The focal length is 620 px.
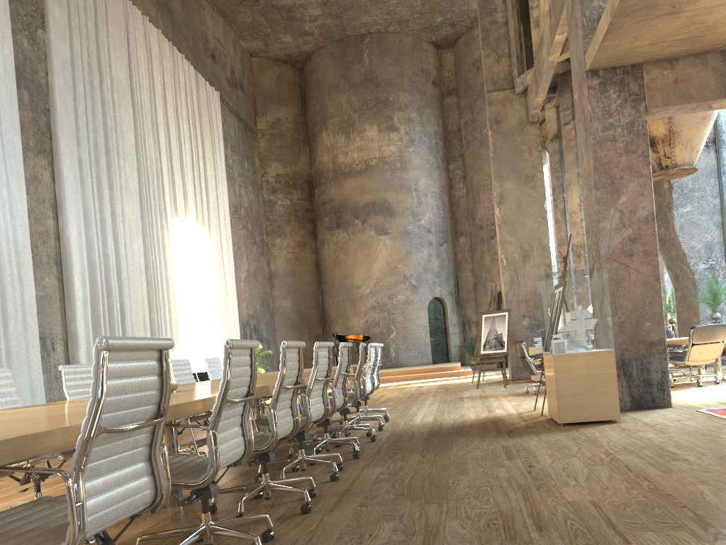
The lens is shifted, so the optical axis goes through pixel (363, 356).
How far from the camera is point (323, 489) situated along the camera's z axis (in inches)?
169

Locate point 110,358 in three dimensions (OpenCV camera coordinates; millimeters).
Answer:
(-750, 3, 1848)

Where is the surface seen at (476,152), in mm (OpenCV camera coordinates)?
(3886, -7001, 21411)

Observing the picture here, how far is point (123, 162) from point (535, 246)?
8.80 metres

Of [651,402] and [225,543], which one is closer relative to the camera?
[225,543]

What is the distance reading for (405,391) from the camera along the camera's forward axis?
13737 millimetres

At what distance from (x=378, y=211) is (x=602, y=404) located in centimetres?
1575

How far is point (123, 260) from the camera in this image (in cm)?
1183

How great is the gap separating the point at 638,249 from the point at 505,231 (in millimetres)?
7172

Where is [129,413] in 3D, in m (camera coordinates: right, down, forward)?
(-0.75, 0.18, 1.99)

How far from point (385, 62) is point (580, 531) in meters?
20.9

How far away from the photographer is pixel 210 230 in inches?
638

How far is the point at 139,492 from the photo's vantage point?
6.92 feet

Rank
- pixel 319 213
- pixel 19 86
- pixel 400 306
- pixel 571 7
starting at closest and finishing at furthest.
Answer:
pixel 571 7 < pixel 19 86 < pixel 400 306 < pixel 319 213

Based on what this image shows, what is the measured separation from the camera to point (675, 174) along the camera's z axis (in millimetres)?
11358

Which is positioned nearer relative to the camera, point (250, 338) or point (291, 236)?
point (250, 338)

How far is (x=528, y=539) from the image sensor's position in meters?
2.82

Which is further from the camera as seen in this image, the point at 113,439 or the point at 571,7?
the point at 571,7

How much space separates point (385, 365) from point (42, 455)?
1719cm

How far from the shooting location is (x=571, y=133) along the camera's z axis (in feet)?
42.3

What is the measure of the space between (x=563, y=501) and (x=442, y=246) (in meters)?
18.8

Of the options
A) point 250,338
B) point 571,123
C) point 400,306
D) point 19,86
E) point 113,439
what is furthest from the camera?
point 400,306

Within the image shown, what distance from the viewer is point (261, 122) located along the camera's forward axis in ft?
71.5
